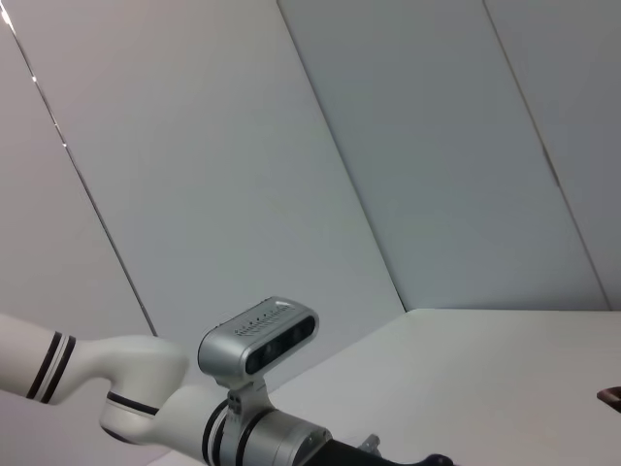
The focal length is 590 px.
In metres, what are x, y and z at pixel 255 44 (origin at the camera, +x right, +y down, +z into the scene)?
(-0.101, -0.312, 0.970)

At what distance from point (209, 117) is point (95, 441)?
503 millimetres

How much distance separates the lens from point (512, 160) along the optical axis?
739mm

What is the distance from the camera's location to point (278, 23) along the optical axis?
3.247 ft

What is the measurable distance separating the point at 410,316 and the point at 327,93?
40.6 centimetres

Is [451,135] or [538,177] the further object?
[451,135]

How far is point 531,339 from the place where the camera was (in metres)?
0.701

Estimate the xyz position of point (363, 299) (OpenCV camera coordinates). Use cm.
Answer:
(8.1, 11.3, 102.1)

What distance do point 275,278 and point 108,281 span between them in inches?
10.05

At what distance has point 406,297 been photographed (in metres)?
1.045

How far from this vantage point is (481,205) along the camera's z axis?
81.1cm

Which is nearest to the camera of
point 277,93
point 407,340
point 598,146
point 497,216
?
point 598,146

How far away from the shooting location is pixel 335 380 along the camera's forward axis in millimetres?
860

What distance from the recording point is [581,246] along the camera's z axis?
711mm

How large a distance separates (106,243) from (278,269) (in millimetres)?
268

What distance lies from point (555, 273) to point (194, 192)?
1.742ft

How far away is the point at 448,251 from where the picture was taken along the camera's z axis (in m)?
0.905

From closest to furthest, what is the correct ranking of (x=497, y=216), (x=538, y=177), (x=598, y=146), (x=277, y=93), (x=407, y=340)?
(x=598, y=146) < (x=538, y=177) < (x=497, y=216) < (x=407, y=340) < (x=277, y=93)

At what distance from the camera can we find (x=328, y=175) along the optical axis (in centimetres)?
101.0

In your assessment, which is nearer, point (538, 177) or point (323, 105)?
point (538, 177)

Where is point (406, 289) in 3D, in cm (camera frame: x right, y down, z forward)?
(15.7, 9.8, 103.6)

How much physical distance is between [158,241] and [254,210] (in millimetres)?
160

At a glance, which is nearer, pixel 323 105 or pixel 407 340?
pixel 407 340
